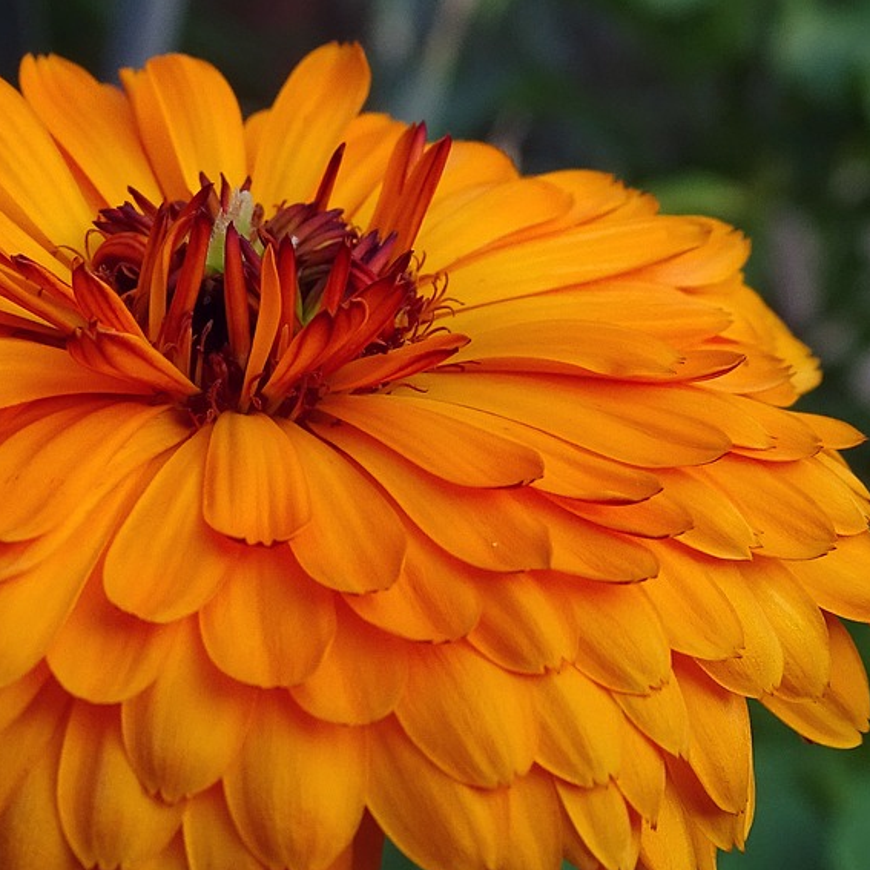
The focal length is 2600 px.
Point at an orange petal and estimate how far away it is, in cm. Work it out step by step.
Location: (439, 439)
Opposite edges: (326, 399), (540, 474)
Size in pixels = √((540 - 326)² + (474 - 399)²) = 227 px
Physical size ≈ 1.2 cm
Distance = focal length · physical size / size in pixels = 2600 · 1.2 / 227 = 13.7 cm
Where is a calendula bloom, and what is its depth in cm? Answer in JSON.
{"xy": [214, 517], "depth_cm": 13.3}
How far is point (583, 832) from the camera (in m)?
0.129
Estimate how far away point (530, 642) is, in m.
0.132
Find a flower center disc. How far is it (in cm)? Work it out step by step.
Location: (278, 287)
Opposite edges: (91, 272), (436, 292)
Size in pixels = √((436 - 91)² + (292 - 272)²) = 346 px
Physical size ≈ 2.0 cm
Distance = focal length · physical size / size in pixels = 2600 · 2.0 / 346 = 15.0 cm
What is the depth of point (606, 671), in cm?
13.2
